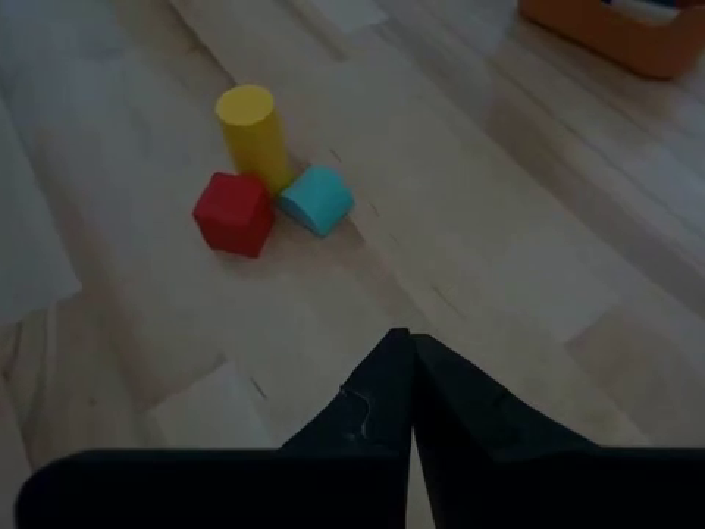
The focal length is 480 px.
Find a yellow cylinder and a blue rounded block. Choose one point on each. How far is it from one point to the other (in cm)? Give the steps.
Yellow cylinder: at (244, 109), depth ≈ 23.4 cm
Blue rounded block: at (316, 200), depth ≈ 26.1 cm
Offset in the image plane ≈ 5.3 cm
Depth offset = 26.1 - 23.4 = 2.7 cm
Distance = sqrt(offset in the image plane^2 + depth offset^2) = sqrt(5.3^2 + 2.7^2) = 5.9 cm
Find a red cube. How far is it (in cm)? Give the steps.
Location: (235, 206)
Opposite edges: (226, 250), (242, 175)
Apparent span = sqrt((242 - 226)^2 + (250 - 175)^2) = 77 px
Actual span ≈ 4.1 cm
Distance = focal length * actual span / apparent span = 480 * 4.1 / 77 = 25.6 cm
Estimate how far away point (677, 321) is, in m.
0.245
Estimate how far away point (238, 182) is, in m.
0.248
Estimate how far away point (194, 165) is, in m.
0.296
